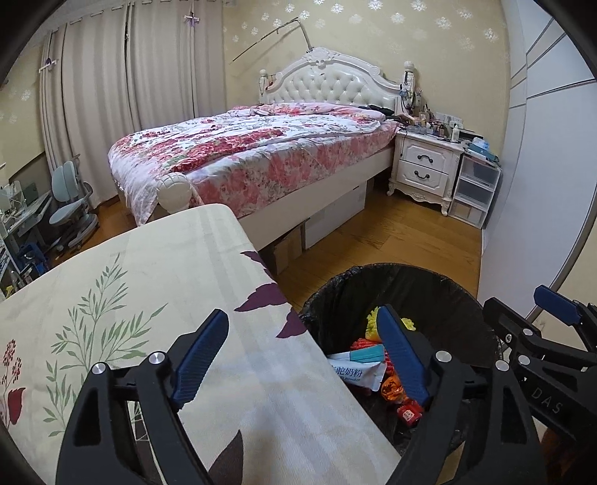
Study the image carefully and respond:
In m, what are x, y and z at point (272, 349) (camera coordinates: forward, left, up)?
(0.163, 0.021, -0.075)

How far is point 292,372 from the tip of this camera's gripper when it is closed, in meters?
0.06

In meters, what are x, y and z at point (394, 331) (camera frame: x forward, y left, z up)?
(0.092, -0.042, -0.036)

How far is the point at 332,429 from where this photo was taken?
0.11 meters

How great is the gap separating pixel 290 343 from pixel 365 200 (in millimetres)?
1530

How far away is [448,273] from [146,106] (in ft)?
10.76

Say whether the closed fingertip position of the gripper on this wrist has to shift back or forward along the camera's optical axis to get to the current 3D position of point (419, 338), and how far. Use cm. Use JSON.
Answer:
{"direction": "back", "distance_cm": 4.9}

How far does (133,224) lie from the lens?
63.19 inches

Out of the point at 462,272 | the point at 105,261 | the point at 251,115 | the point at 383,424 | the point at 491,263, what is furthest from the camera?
the point at 251,115

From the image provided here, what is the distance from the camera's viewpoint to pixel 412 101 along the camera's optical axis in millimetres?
1499

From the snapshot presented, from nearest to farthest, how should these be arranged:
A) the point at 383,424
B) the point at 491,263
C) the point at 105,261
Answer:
the point at 383,424 → the point at 105,261 → the point at 491,263

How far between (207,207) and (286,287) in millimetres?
753

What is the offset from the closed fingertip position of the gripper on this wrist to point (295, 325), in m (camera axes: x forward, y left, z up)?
(0.051, 0.003, -0.027)

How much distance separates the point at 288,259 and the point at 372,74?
1.86m

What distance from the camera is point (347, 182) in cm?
120.8

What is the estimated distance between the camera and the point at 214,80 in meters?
2.32

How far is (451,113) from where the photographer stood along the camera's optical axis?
4.527 ft

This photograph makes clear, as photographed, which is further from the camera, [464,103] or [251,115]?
[251,115]

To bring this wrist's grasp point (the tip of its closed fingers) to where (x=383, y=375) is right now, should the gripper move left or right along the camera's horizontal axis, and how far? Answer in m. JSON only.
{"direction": "right", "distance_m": 0.109}

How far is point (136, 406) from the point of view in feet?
0.35

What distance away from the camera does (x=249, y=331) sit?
0.17 meters

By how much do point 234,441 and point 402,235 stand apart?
4.726 ft

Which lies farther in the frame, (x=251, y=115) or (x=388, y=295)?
(x=251, y=115)

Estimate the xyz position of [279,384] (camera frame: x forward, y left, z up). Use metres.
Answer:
(0.140, 0.014, -0.093)

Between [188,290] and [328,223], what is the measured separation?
114.6 centimetres

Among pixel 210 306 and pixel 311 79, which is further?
pixel 311 79

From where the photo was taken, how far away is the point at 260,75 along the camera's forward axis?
2.33 meters
